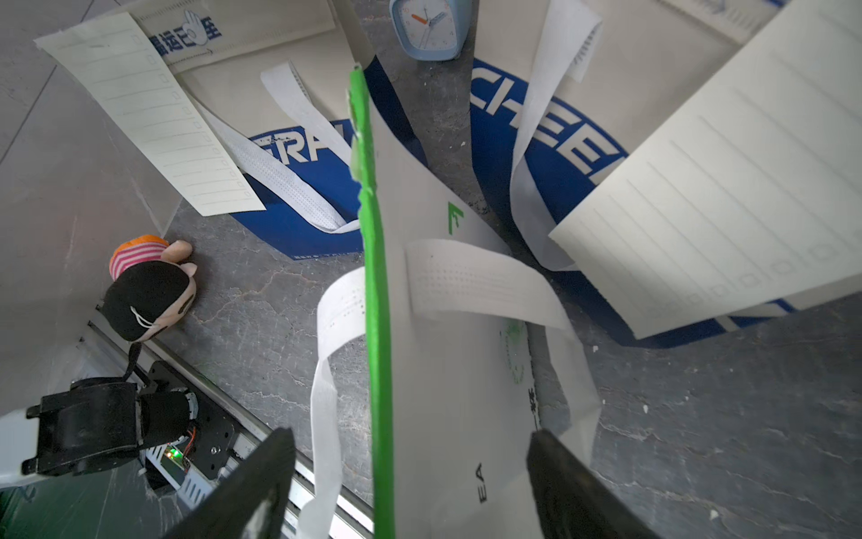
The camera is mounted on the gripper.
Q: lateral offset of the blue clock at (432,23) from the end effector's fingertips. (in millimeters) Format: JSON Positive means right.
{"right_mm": 17}
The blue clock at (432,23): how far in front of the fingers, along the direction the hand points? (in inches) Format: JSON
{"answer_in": 15.8}
